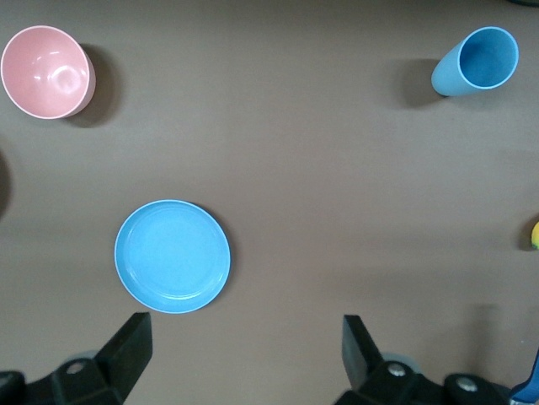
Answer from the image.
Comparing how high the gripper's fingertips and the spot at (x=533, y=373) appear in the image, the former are higher.
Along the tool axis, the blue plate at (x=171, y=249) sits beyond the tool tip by 15.7 inches.
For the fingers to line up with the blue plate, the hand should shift 6.3 inches to the left.
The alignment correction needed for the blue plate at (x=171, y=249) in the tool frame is 6.3 inches to the left and 2.6 inches down.
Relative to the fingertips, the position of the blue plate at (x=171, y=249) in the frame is higher.
